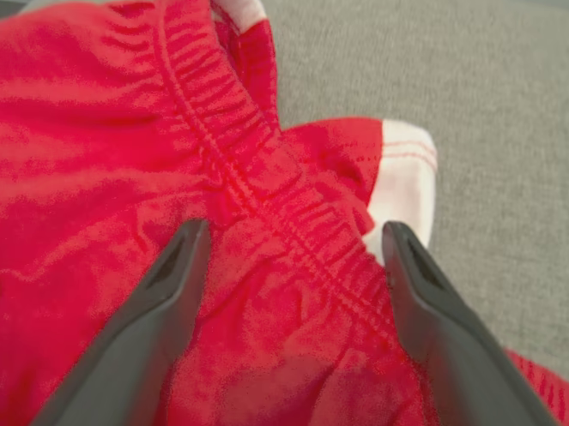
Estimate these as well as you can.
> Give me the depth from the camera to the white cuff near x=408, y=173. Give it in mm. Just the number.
126
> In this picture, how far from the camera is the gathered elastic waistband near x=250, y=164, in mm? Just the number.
114
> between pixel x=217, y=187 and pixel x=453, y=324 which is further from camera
pixel x=217, y=187
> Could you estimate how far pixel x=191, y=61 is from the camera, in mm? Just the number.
121
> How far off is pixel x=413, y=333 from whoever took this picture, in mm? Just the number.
85
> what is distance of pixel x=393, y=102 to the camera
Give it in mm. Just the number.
162
